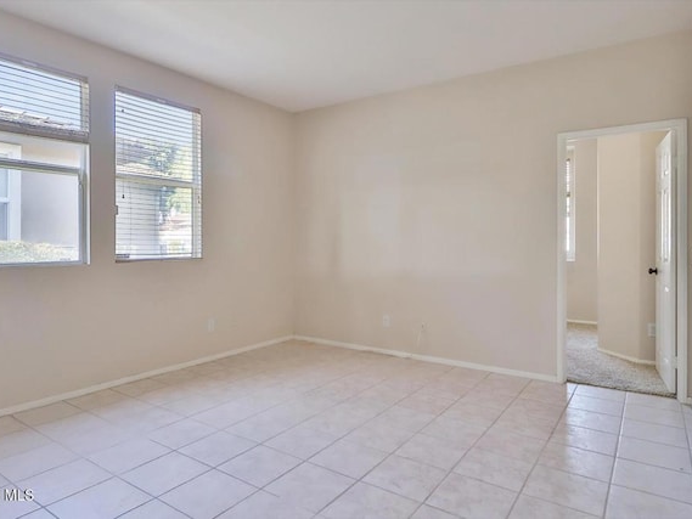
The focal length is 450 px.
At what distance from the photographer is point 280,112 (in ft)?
16.8

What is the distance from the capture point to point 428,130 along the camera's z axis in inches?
172

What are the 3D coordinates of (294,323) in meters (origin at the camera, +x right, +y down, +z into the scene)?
(-0.62, 0.78, 5.40)

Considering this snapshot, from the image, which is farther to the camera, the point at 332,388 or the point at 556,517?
the point at 332,388

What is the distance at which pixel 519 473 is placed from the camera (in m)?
2.27

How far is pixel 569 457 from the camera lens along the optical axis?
2.45 m

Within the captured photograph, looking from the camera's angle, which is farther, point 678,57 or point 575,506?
point 678,57

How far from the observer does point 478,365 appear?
4.15 m

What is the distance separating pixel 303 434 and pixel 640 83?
11.4 ft

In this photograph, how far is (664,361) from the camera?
3692 millimetres

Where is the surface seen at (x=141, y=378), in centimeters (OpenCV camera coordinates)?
(-172, 100, 373)

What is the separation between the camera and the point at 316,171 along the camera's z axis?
517 cm

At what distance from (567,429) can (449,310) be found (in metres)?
1.64

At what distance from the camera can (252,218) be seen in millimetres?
4803

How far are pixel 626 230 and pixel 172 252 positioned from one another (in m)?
4.33

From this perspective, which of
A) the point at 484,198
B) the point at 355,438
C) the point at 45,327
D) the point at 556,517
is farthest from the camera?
the point at 484,198

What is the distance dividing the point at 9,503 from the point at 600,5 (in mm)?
4238

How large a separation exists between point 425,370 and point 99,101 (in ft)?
11.5

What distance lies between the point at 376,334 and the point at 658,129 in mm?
3009

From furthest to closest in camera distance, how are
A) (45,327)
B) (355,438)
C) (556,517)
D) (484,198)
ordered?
(484,198)
(45,327)
(355,438)
(556,517)

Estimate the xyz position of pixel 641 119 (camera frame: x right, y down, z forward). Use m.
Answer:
(2.20, -1.04, 3.41)

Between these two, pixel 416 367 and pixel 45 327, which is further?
pixel 416 367

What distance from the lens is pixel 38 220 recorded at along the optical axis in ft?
10.3
